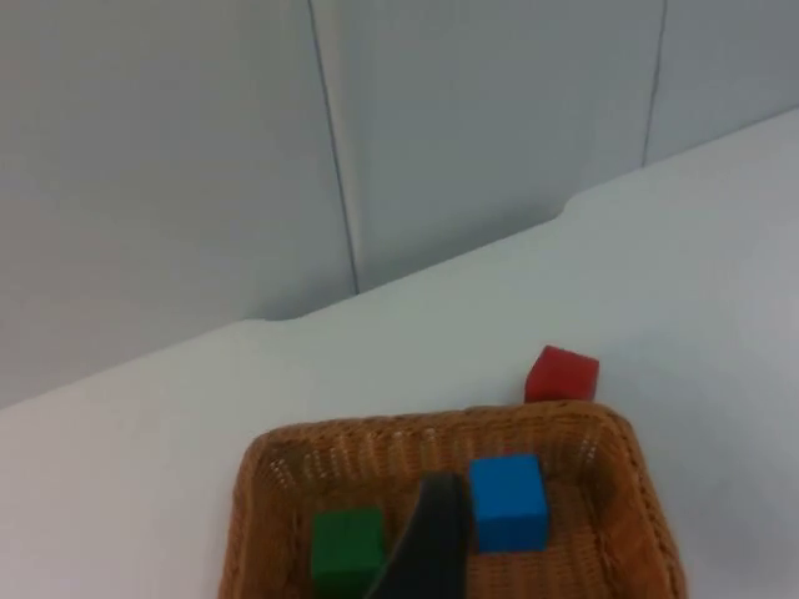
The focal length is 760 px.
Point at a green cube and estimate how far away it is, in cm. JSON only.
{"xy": [347, 549], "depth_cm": 51.1}
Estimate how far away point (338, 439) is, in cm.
58.9
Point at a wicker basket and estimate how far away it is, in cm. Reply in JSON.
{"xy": [612, 548], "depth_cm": 55.0}
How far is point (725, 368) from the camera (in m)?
0.696
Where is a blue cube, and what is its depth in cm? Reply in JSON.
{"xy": [508, 499], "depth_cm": 53.0}
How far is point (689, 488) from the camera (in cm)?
60.2
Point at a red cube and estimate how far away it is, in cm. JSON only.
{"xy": [562, 374], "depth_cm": 63.3}
